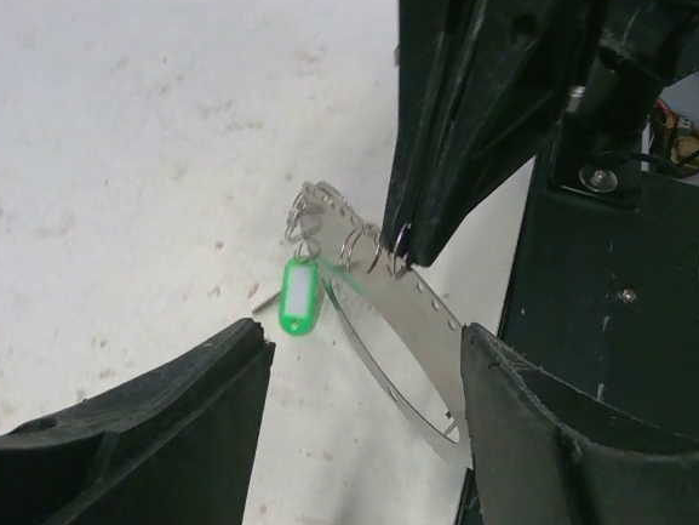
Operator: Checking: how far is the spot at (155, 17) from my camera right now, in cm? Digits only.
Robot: 52.1
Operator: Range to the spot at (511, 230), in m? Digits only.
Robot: 0.378
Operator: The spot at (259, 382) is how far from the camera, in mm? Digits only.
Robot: 139
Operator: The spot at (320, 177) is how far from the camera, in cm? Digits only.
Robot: 40.1
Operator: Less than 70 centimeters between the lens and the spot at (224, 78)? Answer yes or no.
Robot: yes
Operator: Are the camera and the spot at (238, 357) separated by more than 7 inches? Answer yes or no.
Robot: no
